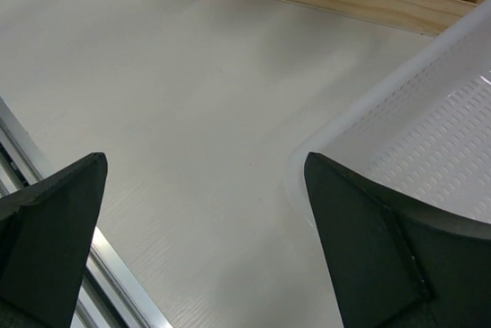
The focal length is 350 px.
finger-to-white basket at (417, 134) gap:
348 mm
